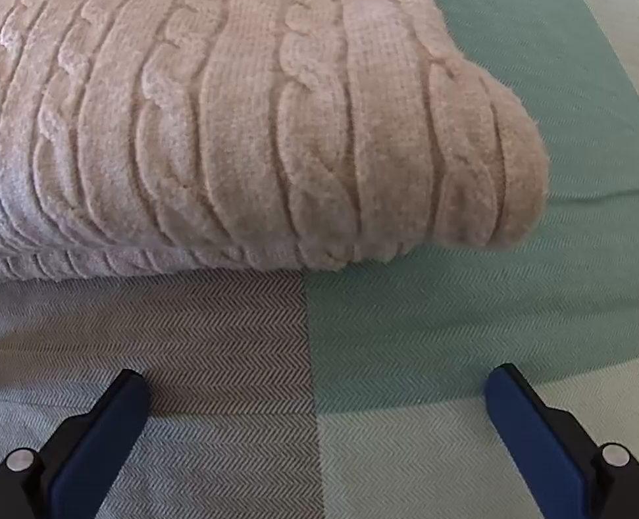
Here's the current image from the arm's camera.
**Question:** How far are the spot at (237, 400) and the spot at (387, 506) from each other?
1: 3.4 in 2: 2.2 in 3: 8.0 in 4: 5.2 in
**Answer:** 2: 2.2 in

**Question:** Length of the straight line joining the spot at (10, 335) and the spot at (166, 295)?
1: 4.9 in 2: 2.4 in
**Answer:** 2: 2.4 in

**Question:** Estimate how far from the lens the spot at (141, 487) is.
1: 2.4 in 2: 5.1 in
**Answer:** 2: 5.1 in

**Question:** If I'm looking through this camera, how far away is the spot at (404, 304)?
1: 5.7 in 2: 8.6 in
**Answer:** 1: 5.7 in

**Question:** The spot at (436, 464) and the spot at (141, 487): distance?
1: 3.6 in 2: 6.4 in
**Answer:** 1: 3.6 in

